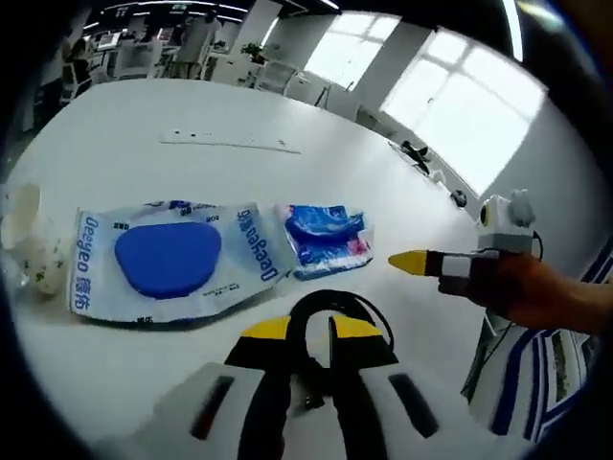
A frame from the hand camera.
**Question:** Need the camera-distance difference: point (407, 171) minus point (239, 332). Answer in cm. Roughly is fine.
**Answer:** approx. 73 cm

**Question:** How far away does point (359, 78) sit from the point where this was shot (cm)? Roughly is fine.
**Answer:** approx. 249 cm

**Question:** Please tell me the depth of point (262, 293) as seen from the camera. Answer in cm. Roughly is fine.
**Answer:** approx. 18 cm

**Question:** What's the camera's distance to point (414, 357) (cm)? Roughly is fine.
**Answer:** approx. 20 cm

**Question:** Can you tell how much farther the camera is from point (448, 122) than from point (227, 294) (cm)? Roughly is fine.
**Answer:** approx. 159 cm

